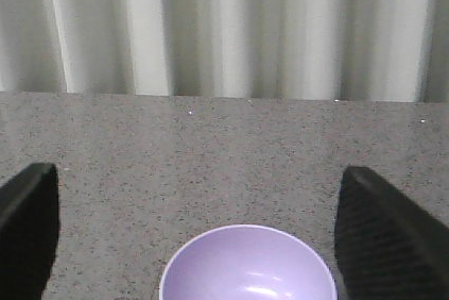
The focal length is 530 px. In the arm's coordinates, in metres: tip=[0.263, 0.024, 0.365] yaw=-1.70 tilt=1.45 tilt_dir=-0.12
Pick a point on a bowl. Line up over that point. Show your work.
Bowl: pixel (243, 284)
Going straight down, the gripper lands: below the image
Gap right in the image ≈ 0.019 m
Gap up in the image ≈ 0.225 m
Image right, in the arm's axes = (cos(yaw), sin(yaw)) = (cos(-1.70), sin(-1.70)) = (-0.129, -0.992)
Image up, in the arm's axes = (-sin(yaw), cos(yaw)) = (0.992, -0.129)
Move = gap right × image right + gap up × image up = 0.019 × (-0.129, -0.992) + 0.225 × (0.992, -0.129) = (0.221, -0.048) m
New position = tip + move = (0.263, 0.024) + (0.221, -0.048) = (0.484, -0.024) m
Length of the move = √(0.221² + (-0.048)²) = 0.226 m
Already lined up (within 0.02 m)? 0.226 ≥ 0.02, so no
